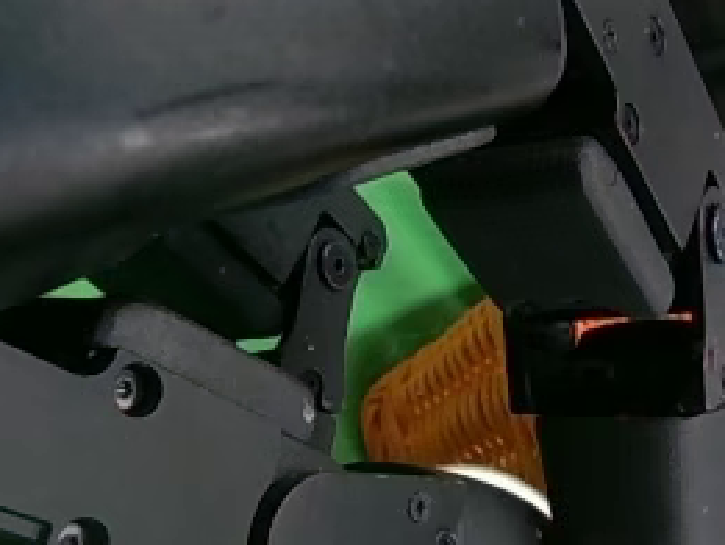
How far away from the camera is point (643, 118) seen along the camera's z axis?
13.0 cm

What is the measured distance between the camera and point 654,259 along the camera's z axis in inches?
5.36

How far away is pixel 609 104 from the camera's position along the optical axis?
4.89 inches

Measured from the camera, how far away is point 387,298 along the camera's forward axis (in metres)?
0.402

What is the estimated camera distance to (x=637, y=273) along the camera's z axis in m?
0.133
